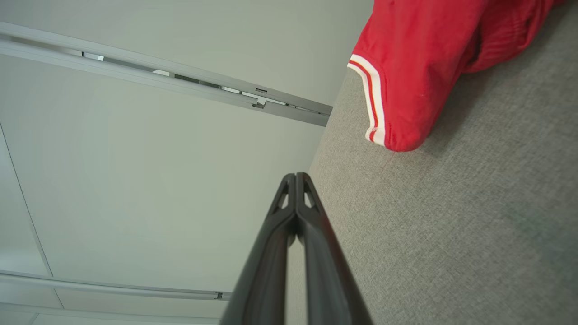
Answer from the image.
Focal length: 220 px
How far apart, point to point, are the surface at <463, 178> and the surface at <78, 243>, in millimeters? 881 millimeters
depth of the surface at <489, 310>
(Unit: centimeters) The camera is 12.0 centimeters from the surface at <489, 310>.
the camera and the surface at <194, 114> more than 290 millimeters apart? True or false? true
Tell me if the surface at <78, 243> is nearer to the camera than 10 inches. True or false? false
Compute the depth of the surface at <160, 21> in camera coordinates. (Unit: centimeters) I'd say 39.9 centimeters.
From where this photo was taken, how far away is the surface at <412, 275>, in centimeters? Roughly 16.8 centimeters.
